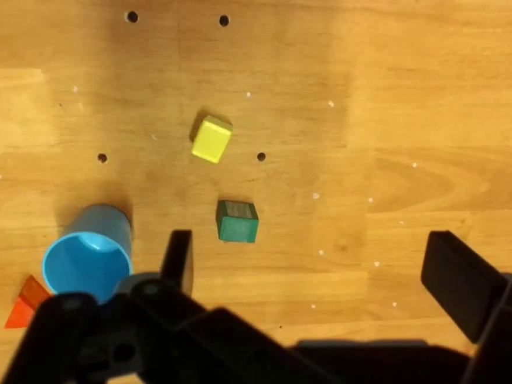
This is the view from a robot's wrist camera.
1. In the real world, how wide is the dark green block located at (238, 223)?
4.0 centimeters
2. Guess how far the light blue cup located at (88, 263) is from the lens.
42.1 centimeters
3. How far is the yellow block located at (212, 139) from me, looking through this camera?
37.1 centimeters
